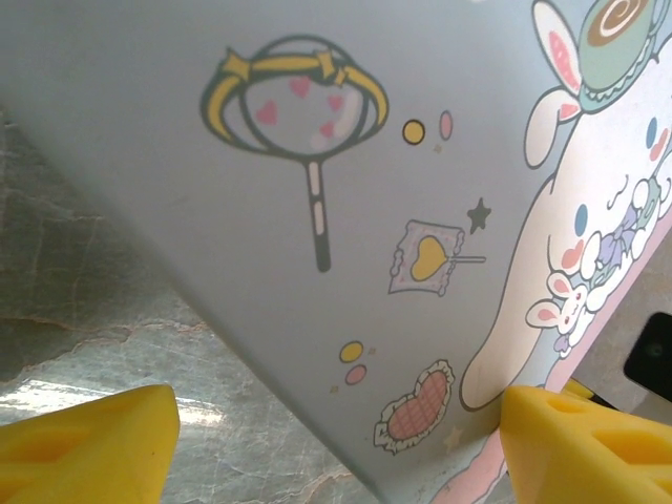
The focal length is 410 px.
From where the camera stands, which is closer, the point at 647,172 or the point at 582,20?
the point at 582,20

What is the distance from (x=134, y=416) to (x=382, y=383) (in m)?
0.05

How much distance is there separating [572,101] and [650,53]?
0.095ft

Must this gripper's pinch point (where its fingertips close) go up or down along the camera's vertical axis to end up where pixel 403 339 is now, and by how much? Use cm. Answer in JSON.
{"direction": "up", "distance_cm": 2.1}

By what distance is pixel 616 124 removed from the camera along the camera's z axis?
0.275 ft

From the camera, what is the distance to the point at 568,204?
3.16 inches

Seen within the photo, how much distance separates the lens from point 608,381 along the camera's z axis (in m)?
0.39

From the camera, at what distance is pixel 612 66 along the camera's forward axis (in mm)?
77

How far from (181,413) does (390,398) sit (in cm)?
8.9

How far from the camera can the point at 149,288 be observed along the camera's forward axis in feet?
0.37

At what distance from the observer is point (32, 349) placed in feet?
0.33

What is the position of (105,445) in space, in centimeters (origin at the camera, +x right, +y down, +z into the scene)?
(-3.7, 3.2, 6.7)

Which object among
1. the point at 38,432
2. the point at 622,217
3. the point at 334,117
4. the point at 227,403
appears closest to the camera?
the point at 334,117

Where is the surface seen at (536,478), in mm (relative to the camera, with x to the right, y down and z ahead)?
(39, 43, 78)

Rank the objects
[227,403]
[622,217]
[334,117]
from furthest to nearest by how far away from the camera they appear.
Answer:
[227,403], [622,217], [334,117]

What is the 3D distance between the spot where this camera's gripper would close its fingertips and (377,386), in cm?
3.3

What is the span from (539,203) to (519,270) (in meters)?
0.01

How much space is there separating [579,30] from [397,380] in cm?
6.6

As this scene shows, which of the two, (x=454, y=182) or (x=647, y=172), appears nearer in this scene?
(x=454, y=182)

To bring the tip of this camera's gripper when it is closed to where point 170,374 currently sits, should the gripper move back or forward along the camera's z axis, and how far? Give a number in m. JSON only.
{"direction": "forward", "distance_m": 0.030}

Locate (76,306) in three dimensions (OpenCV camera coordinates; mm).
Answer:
(-64, 13, 103)

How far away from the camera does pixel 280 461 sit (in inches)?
6.32

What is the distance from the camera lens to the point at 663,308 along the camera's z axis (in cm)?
44.3

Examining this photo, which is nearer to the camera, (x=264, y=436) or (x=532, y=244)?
(x=532, y=244)

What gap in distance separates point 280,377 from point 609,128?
0.08 m

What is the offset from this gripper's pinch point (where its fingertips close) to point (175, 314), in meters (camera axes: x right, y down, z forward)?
(-0.046, -0.017, 0.026)

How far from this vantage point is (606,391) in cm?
39.5
